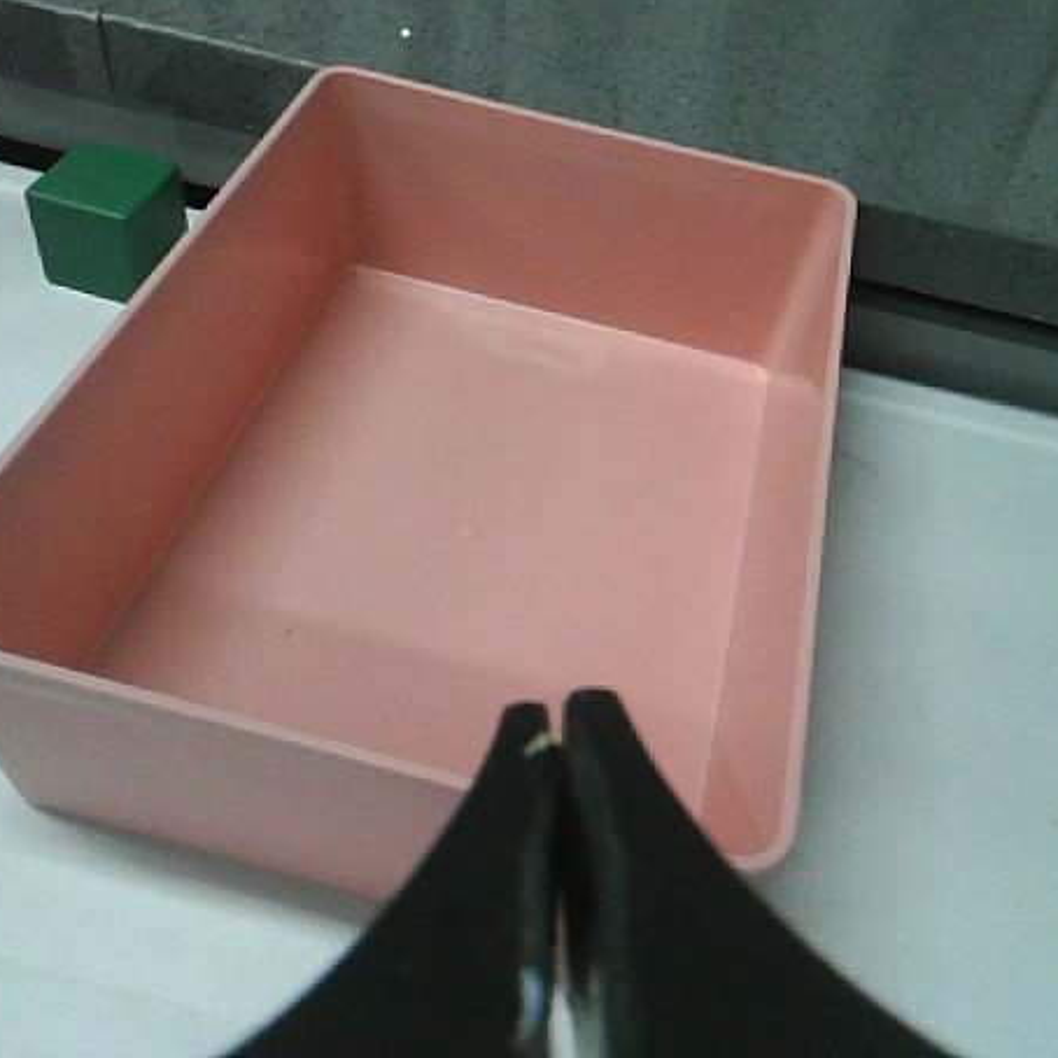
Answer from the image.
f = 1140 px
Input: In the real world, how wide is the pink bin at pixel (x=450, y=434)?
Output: Roughly 9.3 inches.
